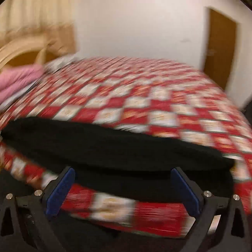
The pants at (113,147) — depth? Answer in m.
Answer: about 0.299 meters
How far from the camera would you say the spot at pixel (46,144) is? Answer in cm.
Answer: about 31.2 centimeters
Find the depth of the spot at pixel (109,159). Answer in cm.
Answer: about 27.5 centimeters
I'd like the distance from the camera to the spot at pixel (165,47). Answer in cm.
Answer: about 187.3 centimeters
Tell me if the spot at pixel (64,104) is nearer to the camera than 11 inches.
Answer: no
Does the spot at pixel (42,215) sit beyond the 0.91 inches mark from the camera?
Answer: yes
